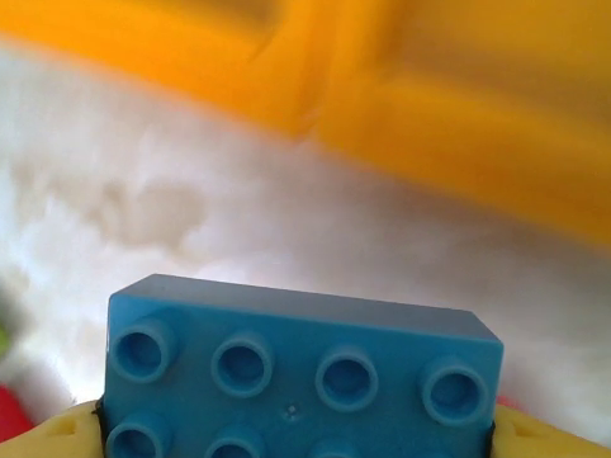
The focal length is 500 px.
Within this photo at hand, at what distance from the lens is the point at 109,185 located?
0.584ft

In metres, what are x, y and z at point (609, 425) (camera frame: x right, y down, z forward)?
(0.096, 0.062, 0.157)

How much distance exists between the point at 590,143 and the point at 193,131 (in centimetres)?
12.3

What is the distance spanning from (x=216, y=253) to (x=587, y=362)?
0.415 ft

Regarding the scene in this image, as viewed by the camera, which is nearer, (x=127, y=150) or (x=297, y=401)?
(x=297, y=401)

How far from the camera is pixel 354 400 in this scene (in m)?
0.074

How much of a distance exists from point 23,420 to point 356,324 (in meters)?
0.154

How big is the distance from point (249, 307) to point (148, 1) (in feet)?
0.334

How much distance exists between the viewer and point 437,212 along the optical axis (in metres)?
0.165

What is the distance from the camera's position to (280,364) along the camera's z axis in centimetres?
7.7

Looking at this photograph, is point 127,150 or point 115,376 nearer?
point 115,376

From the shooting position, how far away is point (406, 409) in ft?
0.250

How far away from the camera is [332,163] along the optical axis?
170mm

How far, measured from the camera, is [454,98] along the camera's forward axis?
133 mm

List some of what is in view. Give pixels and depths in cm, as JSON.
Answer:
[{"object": "blue lego", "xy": [299, 402], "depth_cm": 7.8}]

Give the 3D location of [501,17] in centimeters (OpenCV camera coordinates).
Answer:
(6.3, -6.8, 16.3)

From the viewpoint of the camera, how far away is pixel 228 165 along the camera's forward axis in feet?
0.569
